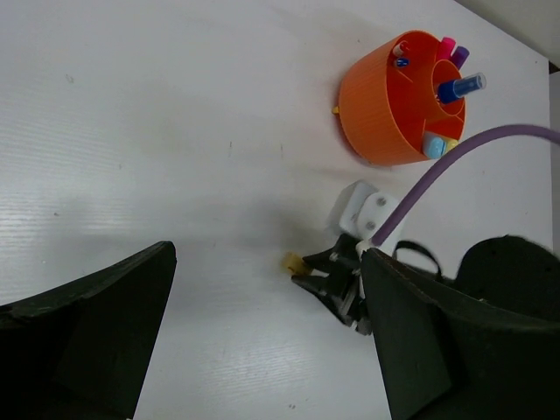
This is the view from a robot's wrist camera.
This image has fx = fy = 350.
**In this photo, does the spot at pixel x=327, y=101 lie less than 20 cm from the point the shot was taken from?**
No

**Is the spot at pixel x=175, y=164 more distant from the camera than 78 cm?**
No

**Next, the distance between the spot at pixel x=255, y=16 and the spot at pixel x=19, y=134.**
Approx. 26.7 cm

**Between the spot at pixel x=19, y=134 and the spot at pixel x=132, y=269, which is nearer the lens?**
The spot at pixel x=132, y=269

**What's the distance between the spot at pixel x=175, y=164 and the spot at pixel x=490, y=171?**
Approx. 58.6 cm

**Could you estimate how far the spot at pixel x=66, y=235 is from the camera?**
Approx. 28.5 cm

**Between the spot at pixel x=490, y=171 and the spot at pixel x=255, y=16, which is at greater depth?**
The spot at pixel x=490, y=171

